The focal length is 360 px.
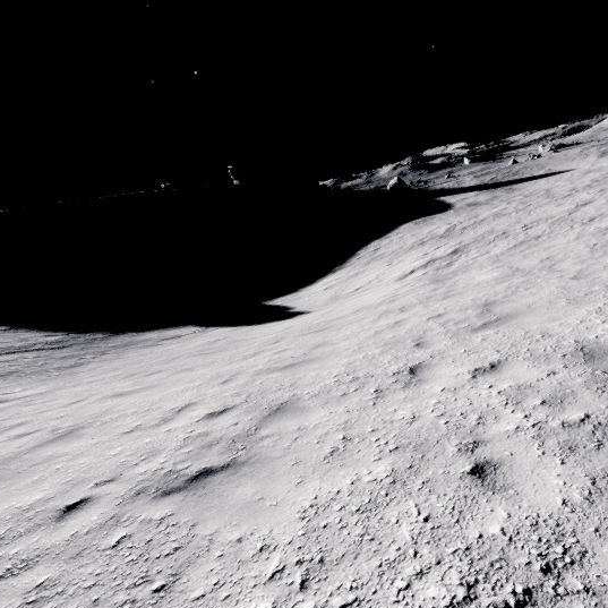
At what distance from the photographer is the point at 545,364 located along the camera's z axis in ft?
15.2

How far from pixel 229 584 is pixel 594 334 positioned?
5506 mm

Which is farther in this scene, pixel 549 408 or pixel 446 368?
pixel 446 368

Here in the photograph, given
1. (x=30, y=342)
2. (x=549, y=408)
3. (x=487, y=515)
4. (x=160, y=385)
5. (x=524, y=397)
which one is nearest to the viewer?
(x=487, y=515)

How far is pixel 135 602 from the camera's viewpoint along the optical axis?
2414 millimetres

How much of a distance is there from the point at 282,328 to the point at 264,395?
8759 millimetres

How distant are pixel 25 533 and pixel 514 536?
172 inches

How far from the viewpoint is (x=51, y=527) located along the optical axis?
3.49m

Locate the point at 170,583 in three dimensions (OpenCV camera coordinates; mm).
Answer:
(-972, 2035, 2529)

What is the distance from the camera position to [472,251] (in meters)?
19.7

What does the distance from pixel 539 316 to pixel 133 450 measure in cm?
714

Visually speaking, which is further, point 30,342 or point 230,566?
point 30,342

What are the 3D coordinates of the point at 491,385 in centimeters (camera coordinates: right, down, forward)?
(226, 100, 443)

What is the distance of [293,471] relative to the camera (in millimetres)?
3669

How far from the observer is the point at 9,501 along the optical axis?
13.9 feet

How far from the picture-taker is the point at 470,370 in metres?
5.07

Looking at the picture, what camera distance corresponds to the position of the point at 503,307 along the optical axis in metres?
8.00

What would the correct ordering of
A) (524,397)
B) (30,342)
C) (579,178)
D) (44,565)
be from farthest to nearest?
(579,178) → (30,342) → (524,397) → (44,565)

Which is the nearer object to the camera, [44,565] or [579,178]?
[44,565]

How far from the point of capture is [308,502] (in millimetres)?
3109

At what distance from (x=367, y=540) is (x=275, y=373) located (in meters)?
5.28

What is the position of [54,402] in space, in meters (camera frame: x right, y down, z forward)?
(-6.49, 2.58, 9.11)

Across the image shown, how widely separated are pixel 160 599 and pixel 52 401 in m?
8.96
